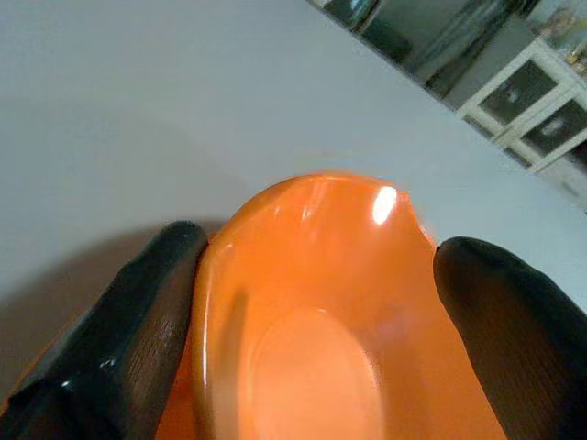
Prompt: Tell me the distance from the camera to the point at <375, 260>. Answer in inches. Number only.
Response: 7.4

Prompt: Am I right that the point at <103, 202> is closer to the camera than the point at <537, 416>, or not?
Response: No.

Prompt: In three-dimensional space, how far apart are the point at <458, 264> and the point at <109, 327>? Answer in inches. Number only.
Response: 3.1

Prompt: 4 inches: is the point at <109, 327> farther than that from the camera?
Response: No.

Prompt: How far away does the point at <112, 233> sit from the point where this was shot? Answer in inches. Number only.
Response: 6.8

